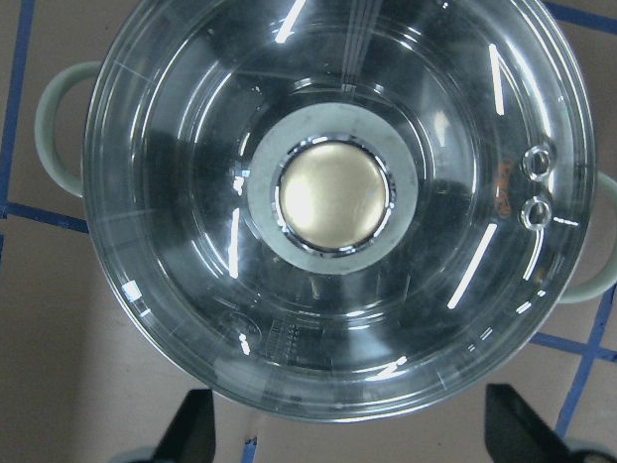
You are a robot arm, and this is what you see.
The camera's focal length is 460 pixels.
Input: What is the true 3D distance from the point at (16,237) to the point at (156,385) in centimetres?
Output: 16.4
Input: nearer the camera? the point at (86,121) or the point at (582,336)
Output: point at (86,121)
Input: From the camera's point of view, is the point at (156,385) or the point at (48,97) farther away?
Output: point at (156,385)
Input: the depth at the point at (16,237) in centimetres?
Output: 37.0
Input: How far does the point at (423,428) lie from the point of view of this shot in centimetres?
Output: 38.0
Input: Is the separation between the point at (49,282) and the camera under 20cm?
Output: Nope.
